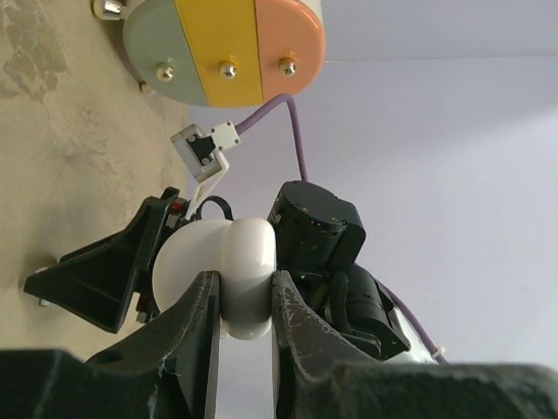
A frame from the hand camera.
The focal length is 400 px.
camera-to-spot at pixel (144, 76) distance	19.9 inches
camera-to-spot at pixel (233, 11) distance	15.9 inches
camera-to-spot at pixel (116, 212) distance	18.7 inches
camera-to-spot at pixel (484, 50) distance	35.6 inches
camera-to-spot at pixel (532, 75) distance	36.9 inches
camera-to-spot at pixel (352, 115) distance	35.6 inches
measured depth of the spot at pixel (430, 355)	14.7 inches
